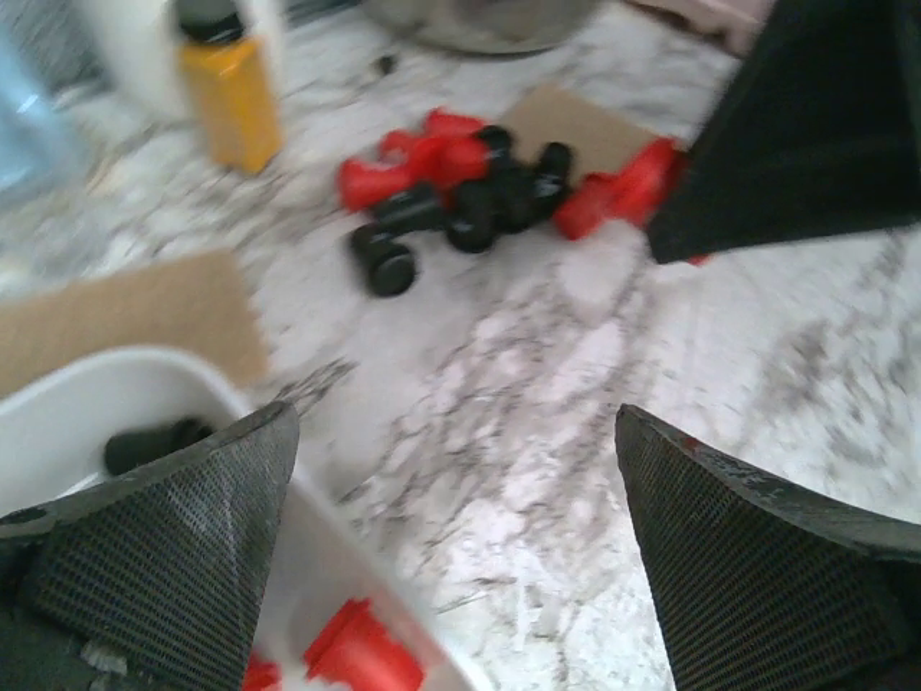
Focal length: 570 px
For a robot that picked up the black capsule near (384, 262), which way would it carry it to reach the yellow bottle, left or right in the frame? Left
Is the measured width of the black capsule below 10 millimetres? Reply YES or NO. NO
